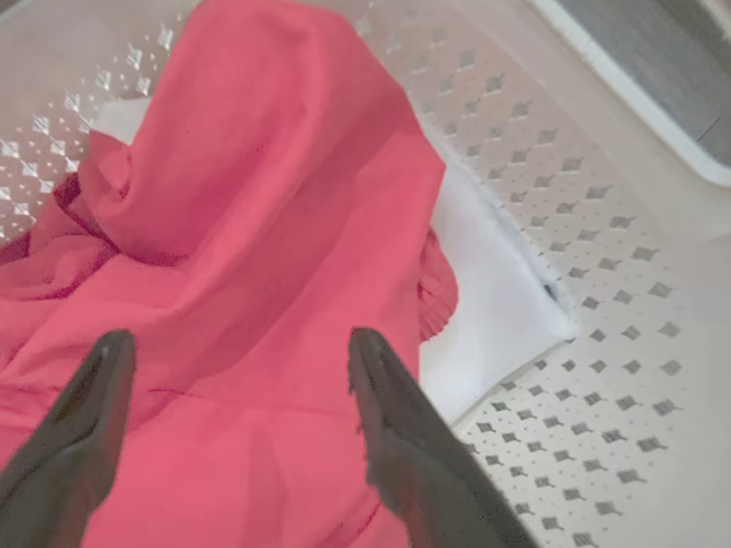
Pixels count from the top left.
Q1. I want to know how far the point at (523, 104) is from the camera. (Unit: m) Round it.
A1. 0.20 metres

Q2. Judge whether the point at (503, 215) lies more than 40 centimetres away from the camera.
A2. no

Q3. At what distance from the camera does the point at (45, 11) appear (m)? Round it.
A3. 0.13 metres

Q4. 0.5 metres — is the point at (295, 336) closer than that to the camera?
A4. yes

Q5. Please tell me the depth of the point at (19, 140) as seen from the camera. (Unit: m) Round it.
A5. 0.16 metres

